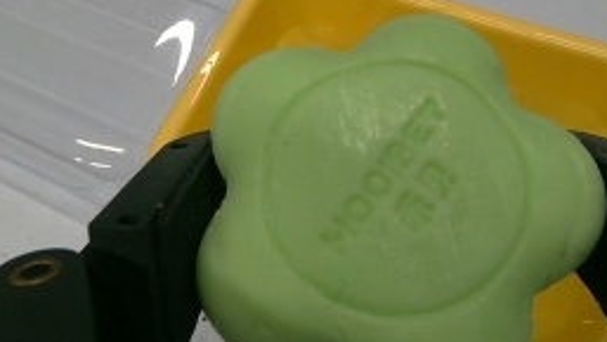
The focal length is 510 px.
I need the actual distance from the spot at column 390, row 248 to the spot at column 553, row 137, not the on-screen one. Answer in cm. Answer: 3.0cm
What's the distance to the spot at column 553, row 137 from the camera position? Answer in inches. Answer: 2.9in
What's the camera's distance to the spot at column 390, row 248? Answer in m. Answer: 0.067m
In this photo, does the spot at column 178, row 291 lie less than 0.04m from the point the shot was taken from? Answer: No
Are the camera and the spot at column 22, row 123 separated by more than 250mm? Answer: No
